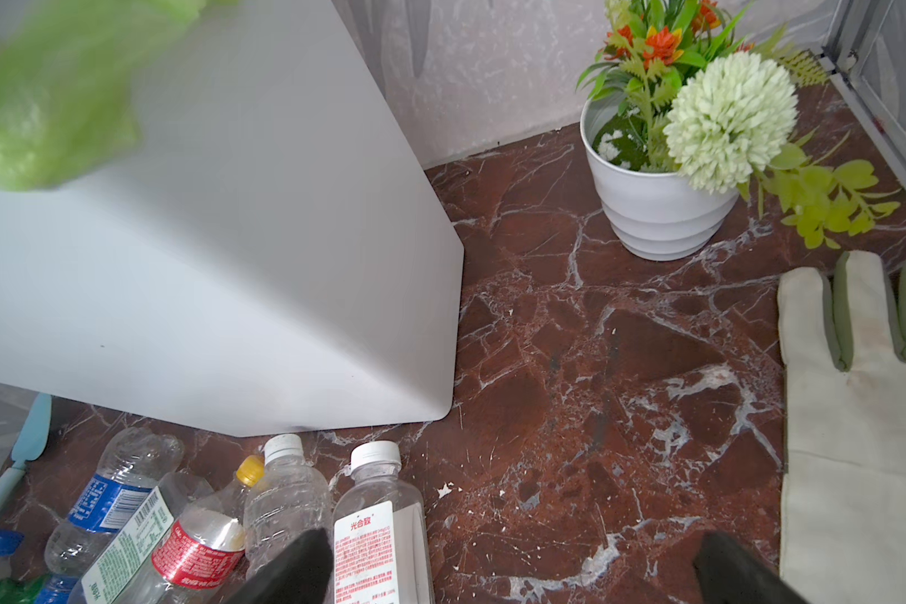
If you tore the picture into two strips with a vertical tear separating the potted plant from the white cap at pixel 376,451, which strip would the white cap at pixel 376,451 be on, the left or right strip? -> Left
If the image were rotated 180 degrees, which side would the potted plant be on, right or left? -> Left
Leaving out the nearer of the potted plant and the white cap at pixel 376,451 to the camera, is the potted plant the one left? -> No
